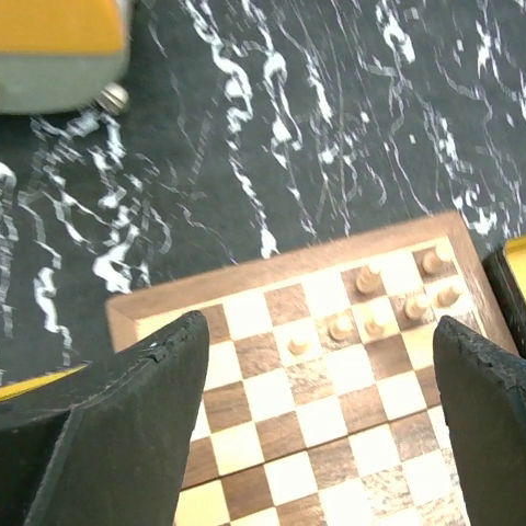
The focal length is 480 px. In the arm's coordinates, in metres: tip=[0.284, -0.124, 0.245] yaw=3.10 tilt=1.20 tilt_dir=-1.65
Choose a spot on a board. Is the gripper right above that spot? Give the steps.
Board: at (307, 391)
Where the gripper would land: (292, 381)
Offset right in the picture: about 0.011 m
Offset up in the picture: about -0.008 m
Picture right, in the arm's axes = (cos(yaw), sin(yaw)) = (cos(3.10), sin(3.10)) = (-0.999, 0.042)
Picture up, in the arm's axes = (-sin(yaw), cos(yaw)) = (-0.042, -0.999)
Move = offset right * picture right + offset up * picture up = 0.011 * (-0.999, 0.042) + (-0.008) * (-0.042, -0.999) = (-0.011, 0.008) m
New position = tip + move = (0.284, -0.124) + (-0.011, 0.008) = (0.273, -0.116) m
Length of the move = sqrt((-0.011)^2 + 0.008^2) = 0.014 m
Lined up (within 0.02 m)? 0.014 < 0.02, so yes
